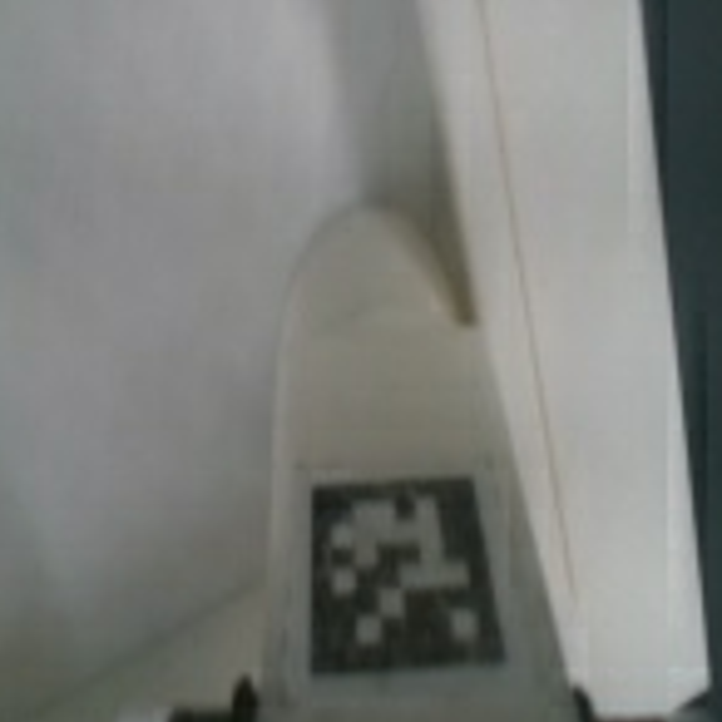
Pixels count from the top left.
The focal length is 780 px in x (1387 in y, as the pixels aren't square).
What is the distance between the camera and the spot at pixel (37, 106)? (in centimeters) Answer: Somewhere near 13.2 centimeters.
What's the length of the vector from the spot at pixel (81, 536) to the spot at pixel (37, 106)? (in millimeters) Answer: It comes to 48 millimeters.
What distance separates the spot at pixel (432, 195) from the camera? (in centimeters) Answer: About 13.9 centimeters.
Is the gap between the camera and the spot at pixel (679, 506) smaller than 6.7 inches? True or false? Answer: true
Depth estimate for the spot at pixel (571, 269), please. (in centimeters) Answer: Its depth is about 11.7 centimeters.
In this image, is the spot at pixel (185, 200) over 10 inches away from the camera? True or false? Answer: false
